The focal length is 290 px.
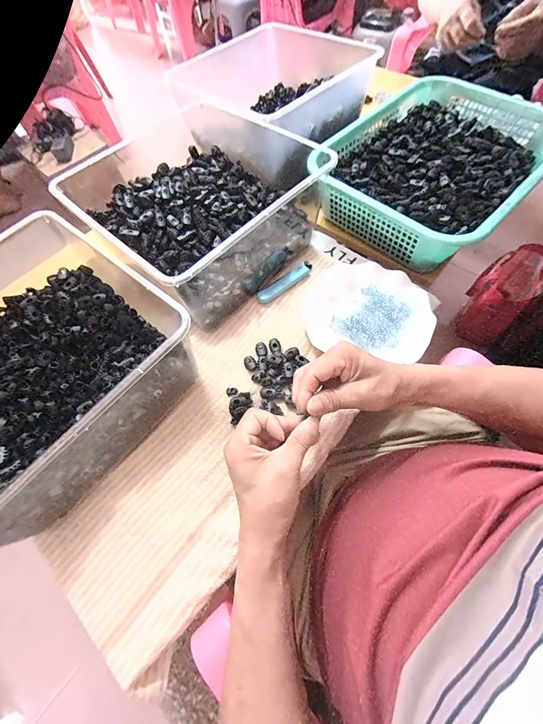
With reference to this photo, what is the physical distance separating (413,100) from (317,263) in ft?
1.348

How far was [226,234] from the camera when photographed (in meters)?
0.451

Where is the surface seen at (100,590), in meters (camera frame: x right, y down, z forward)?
(-0.185, 0.246, 0.315)

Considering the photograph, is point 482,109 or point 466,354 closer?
point 466,354

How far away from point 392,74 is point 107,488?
116.0 cm

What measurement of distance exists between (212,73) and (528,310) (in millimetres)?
967

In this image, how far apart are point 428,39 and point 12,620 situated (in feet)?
6.801

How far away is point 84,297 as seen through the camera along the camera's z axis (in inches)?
16.18

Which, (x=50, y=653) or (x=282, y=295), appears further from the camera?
(x=50, y=653)

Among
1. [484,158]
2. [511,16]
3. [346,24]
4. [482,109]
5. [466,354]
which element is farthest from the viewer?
[346,24]

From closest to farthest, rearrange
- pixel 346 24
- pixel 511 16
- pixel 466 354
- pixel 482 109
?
pixel 466 354, pixel 482 109, pixel 511 16, pixel 346 24

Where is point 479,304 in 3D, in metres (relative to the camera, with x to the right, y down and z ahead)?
(0.606, -0.168, 0.853)

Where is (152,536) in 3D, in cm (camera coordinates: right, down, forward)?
(-13.7, 20.2, 33.8)

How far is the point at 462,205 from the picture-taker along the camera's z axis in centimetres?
45.2

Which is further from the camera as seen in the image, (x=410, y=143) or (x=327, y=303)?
(x=410, y=143)

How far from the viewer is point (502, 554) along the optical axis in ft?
0.714

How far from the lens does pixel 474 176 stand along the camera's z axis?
46.7cm

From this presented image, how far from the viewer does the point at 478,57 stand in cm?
83.0

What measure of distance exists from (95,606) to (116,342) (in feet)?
1.000

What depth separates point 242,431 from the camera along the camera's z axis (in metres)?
0.280

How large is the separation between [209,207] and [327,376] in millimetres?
344

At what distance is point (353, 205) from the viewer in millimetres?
463

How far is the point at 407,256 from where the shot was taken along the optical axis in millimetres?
463
